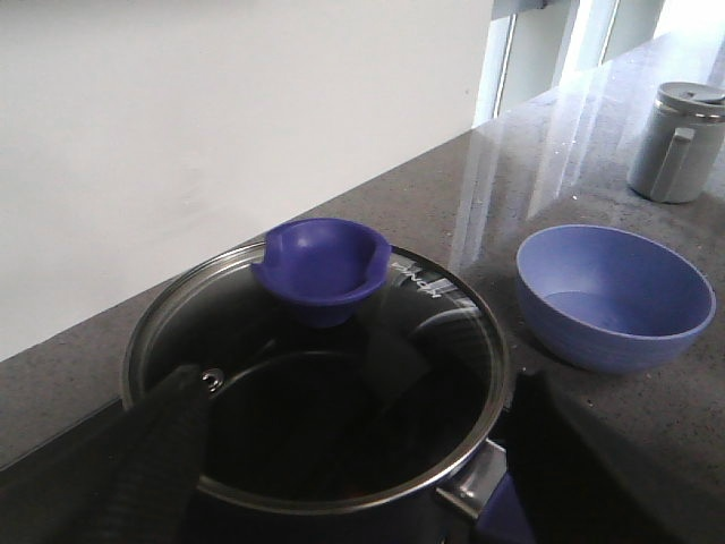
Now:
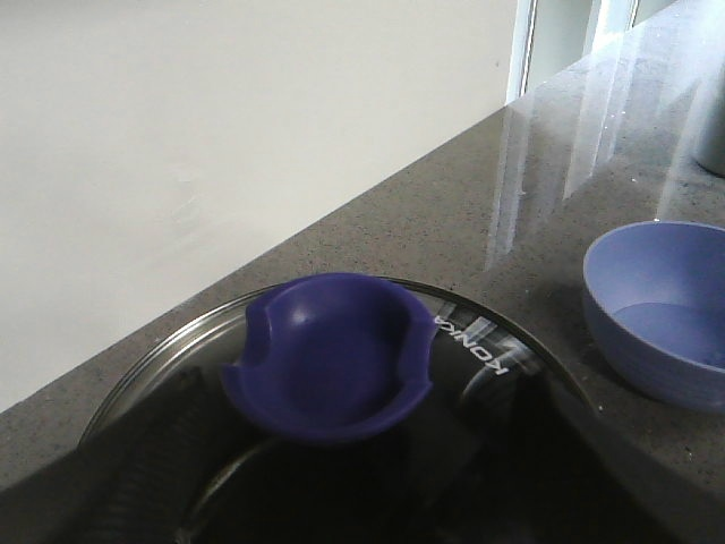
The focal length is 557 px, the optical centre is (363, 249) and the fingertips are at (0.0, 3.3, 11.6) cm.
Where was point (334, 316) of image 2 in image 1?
[326, 243]
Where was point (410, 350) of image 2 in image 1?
[374, 263]
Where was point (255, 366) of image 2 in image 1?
[273, 268]
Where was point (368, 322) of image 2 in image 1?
[348, 248]
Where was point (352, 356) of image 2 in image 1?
[337, 265]
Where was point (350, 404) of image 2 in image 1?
[335, 287]
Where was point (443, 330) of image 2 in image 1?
[407, 277]
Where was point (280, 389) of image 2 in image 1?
[289, 280]
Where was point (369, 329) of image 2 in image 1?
[348, 252]
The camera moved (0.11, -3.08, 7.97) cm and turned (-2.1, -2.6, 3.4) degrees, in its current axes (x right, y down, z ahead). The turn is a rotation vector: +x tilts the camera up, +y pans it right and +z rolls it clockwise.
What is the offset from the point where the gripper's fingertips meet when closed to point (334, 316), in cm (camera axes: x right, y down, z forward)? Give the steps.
Match in image 1: (326, 243)
Lens distortion: small
With the camera's turn undone = (326, 243) rotated by (2.1, 2.6, -3.4) degrees = (350, 224)
Parallax in y = 224 - 316 = -92 px
Pixels from centre = 224 - 249 = -25 px
Depth = (focal length * move down - pixels from centre * move ahead) / parallax = (557 * (-3.08) - (-25) * 7.97) / (-92) = (-1715.56 - (-199.25)) / (-92) = -1516.31 / (-92) = 16.5 cm
Right of the camera = (x - centre x) * depth / focal length = (334 - 363) * 16.5 / 557 = -0.9 cm
Down from the camera = (y - centre y) * depth / focal length = (316 - 249) * 16.5 / 557 = 2.0 cm
Offset = (right, down, depth) - fingertips = (-0.9, 2.0, 16.5) - (0.0, 3.3, 11.6) = (-0.9, -1.3, 4.9) cm
If I closed now, would that point be between the fingertips? no
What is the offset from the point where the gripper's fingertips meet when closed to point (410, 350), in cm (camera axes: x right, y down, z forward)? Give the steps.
Match in image 1: (374, 263)
Lens distortion: small
With the camera's turn undone = (374, 263) rotated by (2.1, 2.6, -3.4) degrees = (400, 241)
Parallax in y = 241 - 350 = -109 px
Pixels from centre = 241 - 249 = -8 px
Depth = (focal length * move down - pixels from centre * move ahead) / parallax = (557 * (-3.08) - (-8) * 7.97) / (-109) = (-1715.56 - (-63.76)) / (-109) = -1651.8 / (-109) = 15.2 cm
Right of the camera = (x - centre x) * depth / focal length = (410 - 363) * 15.2 / 557 = 1.3 cm
Down from the camera = (y - centre y) * depth / focal length = (350 - 249) * 15.2 / 557 = 2.8 cm
Offset = (right, down, depth) - fingertips = (1.3, 2.8, 15.2) - (0.0, 3.3, 11.6) = (1.3, -0.5, 3.6) cm
If I closed now, would that point be between the fingertips? no
